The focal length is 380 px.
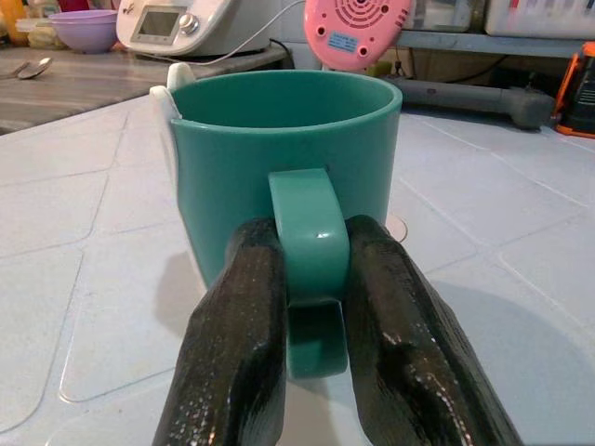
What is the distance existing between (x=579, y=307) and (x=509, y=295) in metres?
0.029

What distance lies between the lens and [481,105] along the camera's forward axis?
40.8 centimetres

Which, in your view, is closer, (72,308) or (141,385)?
(141,385)

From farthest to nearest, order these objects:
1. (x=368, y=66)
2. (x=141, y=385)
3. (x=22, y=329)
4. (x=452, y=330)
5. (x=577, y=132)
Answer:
(x=368, y=66)
(x=577, y=132)
(x=22, y=329)
(x=141, y=385)
(x=452, y=330)

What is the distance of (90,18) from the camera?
2.632 feet

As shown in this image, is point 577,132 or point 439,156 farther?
point 577,132

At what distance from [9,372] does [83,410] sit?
1.38 inches

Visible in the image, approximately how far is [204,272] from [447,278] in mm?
114

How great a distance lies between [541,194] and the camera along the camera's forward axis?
0.262 m

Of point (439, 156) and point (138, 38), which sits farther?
point (138, 38)

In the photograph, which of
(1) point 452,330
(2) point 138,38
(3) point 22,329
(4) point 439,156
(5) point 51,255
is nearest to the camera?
(1) point 452,330

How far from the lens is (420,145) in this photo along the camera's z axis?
1.144 feet

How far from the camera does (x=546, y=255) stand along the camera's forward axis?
198mm

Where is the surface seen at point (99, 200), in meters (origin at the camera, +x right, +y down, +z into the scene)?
(-0.130, -0.010, 0.242)

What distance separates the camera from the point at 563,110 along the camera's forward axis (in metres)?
0.382

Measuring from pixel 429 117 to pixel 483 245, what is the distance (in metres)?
0.264

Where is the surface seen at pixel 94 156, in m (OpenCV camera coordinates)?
(-0.170, -0.050, 0.309)

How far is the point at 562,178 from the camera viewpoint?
0.288 meters

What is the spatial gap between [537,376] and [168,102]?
153 millimetres

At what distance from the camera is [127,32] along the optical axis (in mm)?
785

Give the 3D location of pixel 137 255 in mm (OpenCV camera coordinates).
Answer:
(-82, 20, 190)

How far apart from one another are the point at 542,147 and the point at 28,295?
40.7cm

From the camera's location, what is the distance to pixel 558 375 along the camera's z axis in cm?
13.4
